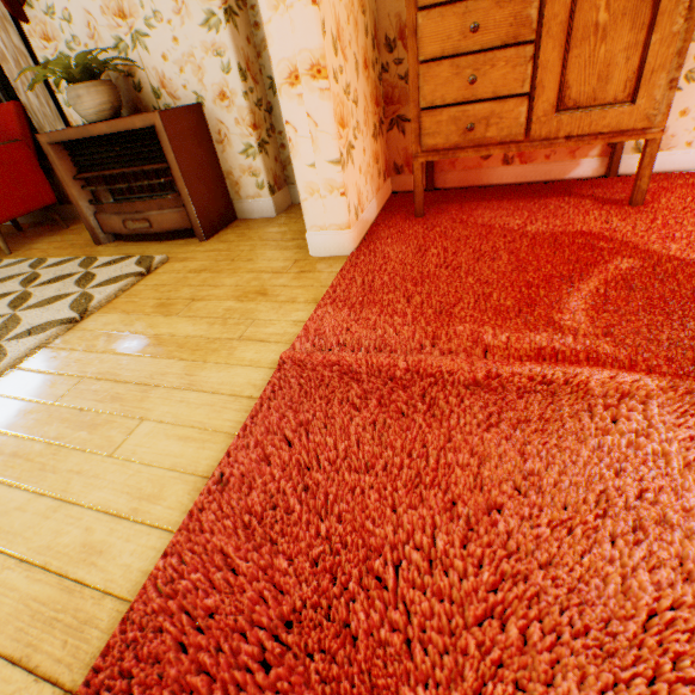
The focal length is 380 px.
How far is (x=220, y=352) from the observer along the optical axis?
1706 mm

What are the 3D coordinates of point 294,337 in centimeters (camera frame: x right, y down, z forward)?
(-24, -5, 172)

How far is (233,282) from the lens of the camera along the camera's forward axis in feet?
7.51

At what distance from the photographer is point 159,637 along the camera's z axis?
82cm

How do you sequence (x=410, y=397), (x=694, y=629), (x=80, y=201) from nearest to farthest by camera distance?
(x=694, y=629) → (x=410, y=397) → (x=80, y=201)

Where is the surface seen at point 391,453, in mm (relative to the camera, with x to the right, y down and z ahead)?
(124, 304, 1118)

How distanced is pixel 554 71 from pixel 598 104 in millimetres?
289

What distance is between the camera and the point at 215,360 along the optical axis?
1666 millimetres

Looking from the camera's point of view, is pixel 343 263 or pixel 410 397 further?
pixel 343 263

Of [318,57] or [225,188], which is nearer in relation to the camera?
[318,57]

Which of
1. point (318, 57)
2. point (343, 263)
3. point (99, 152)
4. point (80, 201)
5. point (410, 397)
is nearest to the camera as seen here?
point (410, 397)

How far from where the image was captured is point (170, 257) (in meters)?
2.82

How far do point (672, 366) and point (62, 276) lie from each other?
3509 mm

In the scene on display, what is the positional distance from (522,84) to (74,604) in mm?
2755

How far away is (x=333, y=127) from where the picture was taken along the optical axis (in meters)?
1.94

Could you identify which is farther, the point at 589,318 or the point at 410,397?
the point at 589,318

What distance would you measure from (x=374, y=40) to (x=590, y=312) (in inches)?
88.5

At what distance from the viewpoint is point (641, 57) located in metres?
1.82

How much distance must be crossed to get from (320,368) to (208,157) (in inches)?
93.5

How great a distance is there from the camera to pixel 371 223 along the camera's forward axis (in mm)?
2653

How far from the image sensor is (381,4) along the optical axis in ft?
8.05

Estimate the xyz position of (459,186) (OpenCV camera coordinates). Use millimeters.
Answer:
(873, -1266, 3002)

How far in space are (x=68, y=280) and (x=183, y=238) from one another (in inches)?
34.8
